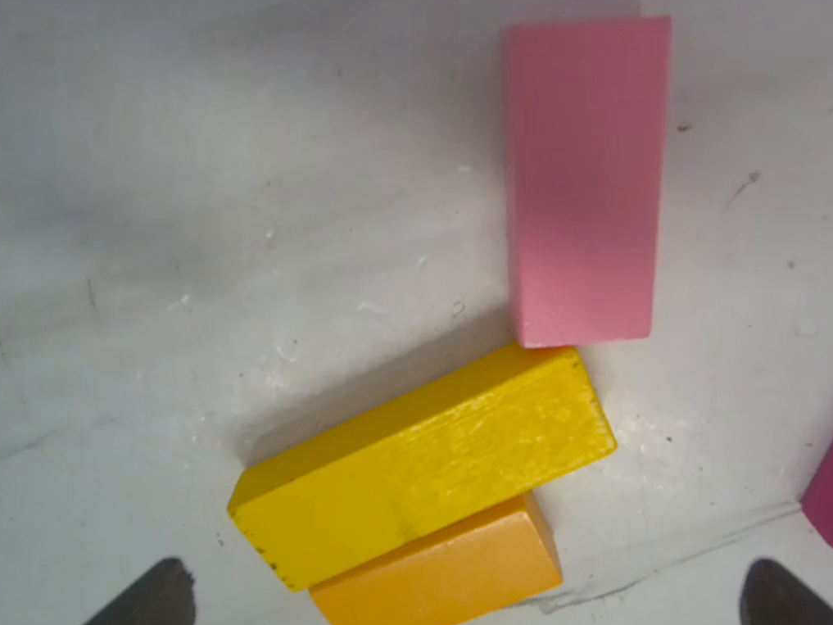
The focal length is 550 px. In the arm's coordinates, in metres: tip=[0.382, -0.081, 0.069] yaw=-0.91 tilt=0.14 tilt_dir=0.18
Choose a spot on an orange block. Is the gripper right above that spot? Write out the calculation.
Orange block: at (483, 563)
Where the gripper would land: (464, 454)
Error right in the image ~ 0.005 m
Error up in the image ~ -0.033 m
Image right, in the arm's axes = (cos(yaw), sin(yaw)) = (cos(-0.91), sin(-0.91)) = (0.614, -0.790)
Image up, in the arm's axes = (-sin(yaw), cos(yaw)) = (0.790, 0.614)
Move = error right * image right + error up * image up = 0.005 * (0.614, -0.790) + (-0.033) * (0.790, 0.614) = (-0.023, -0.024) m
Target = tip + move = (0.382, -0.081) + (-0.023, -0.024) = (0.359, -0.105) m
Length of the move = sqrt((-0.023)**2 + (-0.024)**2) = 0.033 m
Lined up (within 0.02 m)? 0.033 >= 0.02, so no
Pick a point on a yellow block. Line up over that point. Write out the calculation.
Yellow block: at (505, 423)
Where the gripper would land: (464, 454)
Error right in the image ~ 0.010 m
Error up in the image ~ 0.008 m
Image right, in the arm's axes = (cos(yaw), sin(yaw)) = (cos(-0.91), sin(-0.91)) = (0.614, -0.790)
Image up, in the arm's axes = (-sin(yaw), cos(yaw)) = (0.790, 0.614)
Move = error right * image right + error up * image up = 0.010 * (0.614, -0.790) + 0.008 * (0.790, 0.614) = (0.012, -0.003) m
Target = tip + move = (0.382, -0.081) + (0.012, -0.003) = (0.394, -0.084) m
Length of the move = sqrt(0.012**2 + (-0.003)**2) = 0.012 m
Lined up before the move (within 0.02 m)? 0.012 < 0.02, so yes
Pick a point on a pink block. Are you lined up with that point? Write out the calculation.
Pink block: at (581, 72)
Where the gripper would land: (464, 454)
Error right in the image ~ 0.022 m
Error up in the image ~ 0.078 m
Image right, in the arm's axes = (cos(yaw), sin(yaw)) = (cos(-0.91), sin(-0.91)) = (0.614, -0.790)
Image up, in the arm's axes = (-sin(yaw), cos(yaw)) = (0.790, 0.614)
Move = error right * image right + error up * image up = 0.022 * (0.614, -0.790) + 0.078 * (0.790, 0.614) = (0.075, 0.031) m
Target = tip + move = (0.382, -0.081) + (0.075, 0.031) = (0.457, -0.050) m
Length of the move = sqrt(0.075**2 + 0.031**2) = 0.081 m
Lined up (within 0.02 m)? 0.081 >= 0.02, so no
